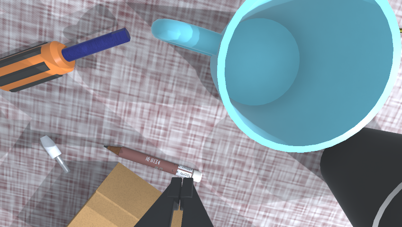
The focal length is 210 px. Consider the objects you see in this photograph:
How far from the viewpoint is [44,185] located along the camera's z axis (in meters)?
0.202

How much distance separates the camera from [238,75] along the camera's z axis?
6.73 inches

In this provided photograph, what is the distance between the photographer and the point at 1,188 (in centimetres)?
20.3

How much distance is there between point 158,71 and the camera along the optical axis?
0.573ft

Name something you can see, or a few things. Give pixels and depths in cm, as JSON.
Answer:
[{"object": "plug", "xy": [54, 152], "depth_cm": 18.5}, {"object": "cup", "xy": [367, 177], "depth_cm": 13.1}, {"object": "screwdriver", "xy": [51, 61], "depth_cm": 15.0}, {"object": "pen", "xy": [155, 162], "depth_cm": 18.5}, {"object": "mug", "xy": [299, 67], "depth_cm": 16.8}]

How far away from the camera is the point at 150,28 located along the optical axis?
166mm

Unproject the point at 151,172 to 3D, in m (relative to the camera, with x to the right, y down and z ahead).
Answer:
(-0.045, 0.054, 0.197)

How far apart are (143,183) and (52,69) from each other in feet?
0.383

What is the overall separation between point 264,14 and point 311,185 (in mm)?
155

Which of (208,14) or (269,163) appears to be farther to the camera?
(269,163)

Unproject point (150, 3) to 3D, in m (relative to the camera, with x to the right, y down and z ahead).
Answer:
(-0.038, -0.083, 0.162)

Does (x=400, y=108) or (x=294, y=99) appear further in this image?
(x=400, y=108)

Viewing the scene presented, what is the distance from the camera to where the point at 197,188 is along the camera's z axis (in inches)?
7.92

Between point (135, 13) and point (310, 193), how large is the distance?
8.62 inches

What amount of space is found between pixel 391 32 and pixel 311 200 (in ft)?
0.553

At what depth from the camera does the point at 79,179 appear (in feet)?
0.655

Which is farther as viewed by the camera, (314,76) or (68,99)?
(68,99)

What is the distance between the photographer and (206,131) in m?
0.187
